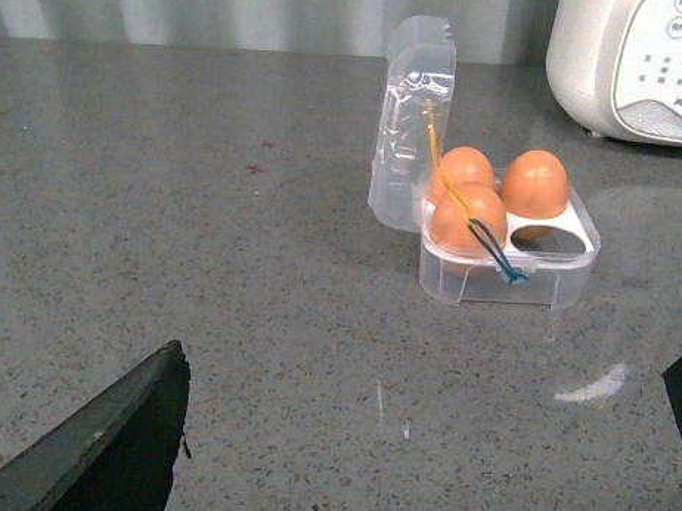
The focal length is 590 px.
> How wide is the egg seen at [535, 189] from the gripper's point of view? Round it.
4 cm
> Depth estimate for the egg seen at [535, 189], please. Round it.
35 cm
